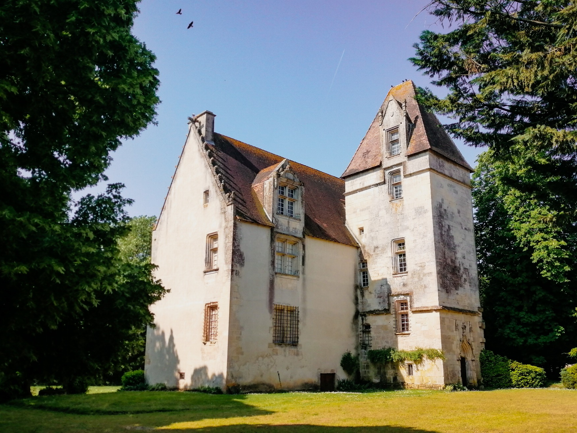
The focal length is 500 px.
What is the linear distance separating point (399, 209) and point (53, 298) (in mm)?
21130

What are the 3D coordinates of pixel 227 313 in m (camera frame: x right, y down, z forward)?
(-2.55, 4.05, 20.88)

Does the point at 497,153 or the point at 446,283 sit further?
the point at 446,283

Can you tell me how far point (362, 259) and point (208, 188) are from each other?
369 inches

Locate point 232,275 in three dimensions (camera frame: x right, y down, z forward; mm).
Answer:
(-2375, 2506, 21202)

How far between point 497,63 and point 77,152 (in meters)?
8.46

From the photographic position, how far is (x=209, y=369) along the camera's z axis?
21.1 m

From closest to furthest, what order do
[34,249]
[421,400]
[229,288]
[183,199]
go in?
[34,249] → [421,400] → [229,288] → [183,199]

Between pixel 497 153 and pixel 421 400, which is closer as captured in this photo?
pixel 497 153

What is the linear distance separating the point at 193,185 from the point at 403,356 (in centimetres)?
1323

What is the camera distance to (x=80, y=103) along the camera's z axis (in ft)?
29.2

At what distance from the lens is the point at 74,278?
7644mm

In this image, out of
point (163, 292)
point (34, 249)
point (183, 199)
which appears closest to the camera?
point (34, 249)

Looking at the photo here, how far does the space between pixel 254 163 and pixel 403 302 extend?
1066 centimetres

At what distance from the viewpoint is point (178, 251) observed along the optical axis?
82.0ft

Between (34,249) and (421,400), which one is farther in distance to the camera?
(421,400)

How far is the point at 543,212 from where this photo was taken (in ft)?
96.7

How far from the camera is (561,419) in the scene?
473 inches

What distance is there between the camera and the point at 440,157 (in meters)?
26.5

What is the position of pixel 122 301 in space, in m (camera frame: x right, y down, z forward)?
(-3.00, 1.54, 9.09)

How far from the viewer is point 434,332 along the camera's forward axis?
921 inches

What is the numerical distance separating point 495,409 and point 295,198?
44.7 feet

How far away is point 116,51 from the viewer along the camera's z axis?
9230 millimetres
